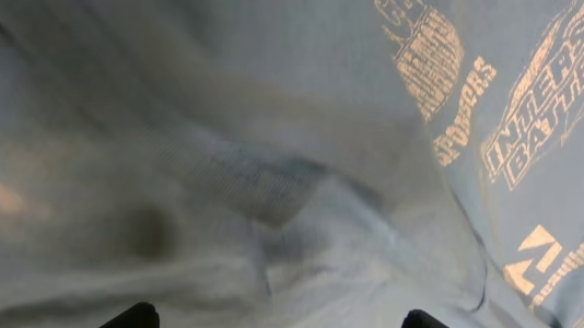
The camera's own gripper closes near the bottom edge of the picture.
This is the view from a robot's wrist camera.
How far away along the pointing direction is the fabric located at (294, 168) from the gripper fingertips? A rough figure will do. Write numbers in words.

four centimetres

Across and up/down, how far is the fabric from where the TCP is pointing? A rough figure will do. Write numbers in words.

right by one centimetre and up by three centimetres

